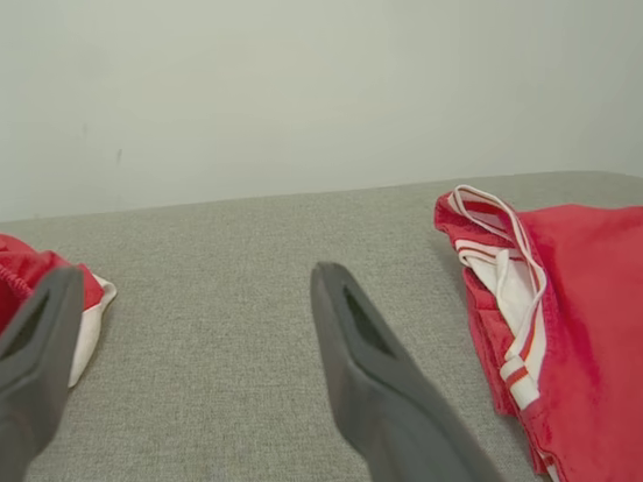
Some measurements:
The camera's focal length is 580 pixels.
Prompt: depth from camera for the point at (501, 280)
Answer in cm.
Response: 31.4 cm

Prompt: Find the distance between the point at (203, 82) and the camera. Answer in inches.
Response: 24.8 in

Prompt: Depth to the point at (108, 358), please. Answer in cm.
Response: 29.5 cm

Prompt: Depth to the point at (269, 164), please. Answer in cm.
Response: 67.9 cm

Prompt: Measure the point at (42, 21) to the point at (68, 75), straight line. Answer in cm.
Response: 6.0 cm

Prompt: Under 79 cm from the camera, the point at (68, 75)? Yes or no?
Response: Yes

